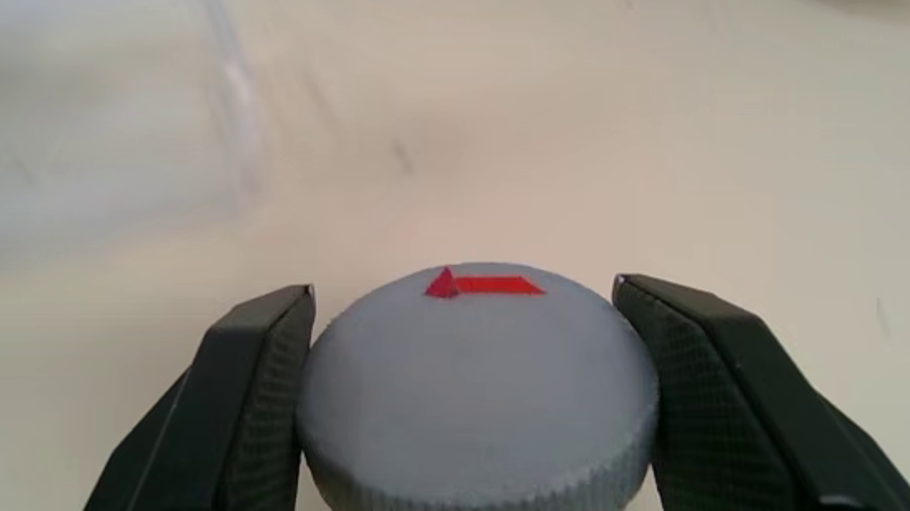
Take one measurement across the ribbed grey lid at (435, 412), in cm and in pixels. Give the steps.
Real size ≈ 4.4 cm
Endpoints: (298, 412), (656, 412)
Apparent size = 656 - 298 = 358 px
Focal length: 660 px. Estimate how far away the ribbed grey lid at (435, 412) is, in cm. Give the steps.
Distance = focal length * real size / apparent size = 660 * 4.4 / 358 = 8.1 cm
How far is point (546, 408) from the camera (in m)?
0.08
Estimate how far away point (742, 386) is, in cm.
6.6
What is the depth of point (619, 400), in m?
0.08
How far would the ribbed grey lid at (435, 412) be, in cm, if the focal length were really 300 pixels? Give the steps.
Distance = focal length * real size / apparent size = 300 * 4.4 / 358 = 3.7 cm
